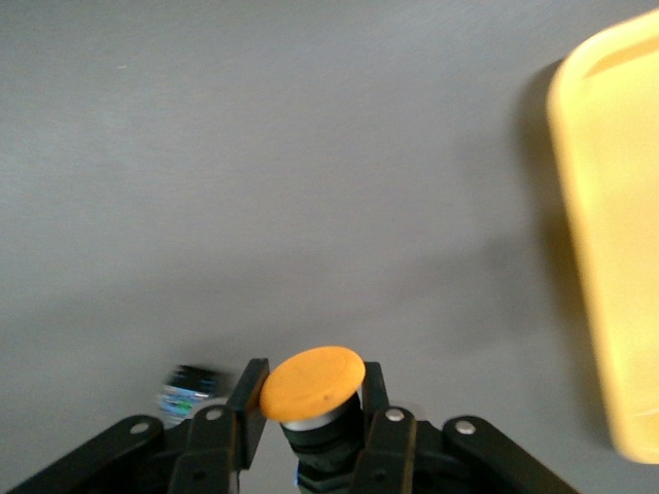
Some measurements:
1. Camera-to-yellow-capped button seen at (x=312, y=383) range?
134 mm
2. Which sits further from the lens, the spot at (x=309, y=407) or the spot at (x=337, y=16)?
the spot at (x=337, y=16)
3. Estimate depth: the spot at (x=221, y=23).
261 mm
